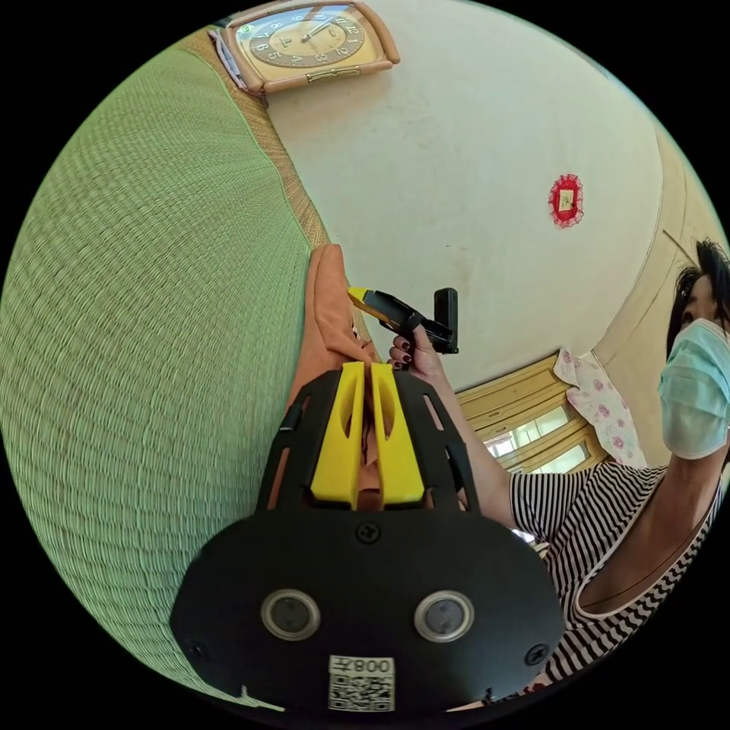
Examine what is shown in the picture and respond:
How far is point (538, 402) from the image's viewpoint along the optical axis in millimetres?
1622

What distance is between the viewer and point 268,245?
24.5 centimetres

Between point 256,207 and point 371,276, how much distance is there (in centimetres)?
60.3

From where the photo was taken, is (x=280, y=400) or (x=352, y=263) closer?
(x=280, y=400)

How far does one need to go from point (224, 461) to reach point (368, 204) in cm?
73.6

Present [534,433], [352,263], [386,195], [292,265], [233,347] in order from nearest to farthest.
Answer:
[233,347], [292,265], [386,195], [352,263], [534,433]

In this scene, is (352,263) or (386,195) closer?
(386,195)

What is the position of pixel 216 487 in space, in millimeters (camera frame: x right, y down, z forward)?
(-91, 70, 98)

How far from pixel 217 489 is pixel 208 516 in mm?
19

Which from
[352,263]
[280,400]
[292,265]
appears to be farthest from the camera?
[352,263]

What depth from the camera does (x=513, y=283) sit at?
933mm

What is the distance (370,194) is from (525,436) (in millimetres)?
2092

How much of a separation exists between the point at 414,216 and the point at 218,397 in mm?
773

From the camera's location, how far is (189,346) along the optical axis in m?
0.11

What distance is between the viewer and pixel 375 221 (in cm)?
60.6

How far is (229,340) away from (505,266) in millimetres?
1140

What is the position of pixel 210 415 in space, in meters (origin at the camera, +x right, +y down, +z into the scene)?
(-0.101, 0.028, 0.113)

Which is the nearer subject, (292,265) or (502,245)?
(292,265)

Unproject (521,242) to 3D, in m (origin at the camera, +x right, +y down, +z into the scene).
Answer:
(0.705, -0.589, 0.725)

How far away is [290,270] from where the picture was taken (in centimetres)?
30.1

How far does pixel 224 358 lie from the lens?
0.14m

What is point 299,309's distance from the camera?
30.0 centimetres

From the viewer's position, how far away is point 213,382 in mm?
124
